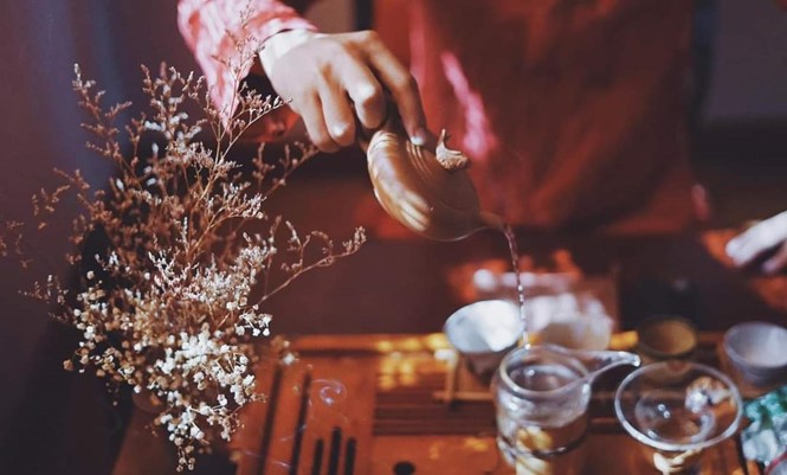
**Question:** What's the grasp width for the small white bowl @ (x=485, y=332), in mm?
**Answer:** 57mm

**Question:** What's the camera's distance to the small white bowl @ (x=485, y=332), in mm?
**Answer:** 1239mm

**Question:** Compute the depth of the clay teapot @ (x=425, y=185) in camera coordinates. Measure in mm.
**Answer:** 1040mm

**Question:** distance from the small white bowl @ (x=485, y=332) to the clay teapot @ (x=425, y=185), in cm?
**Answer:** 23.5cm

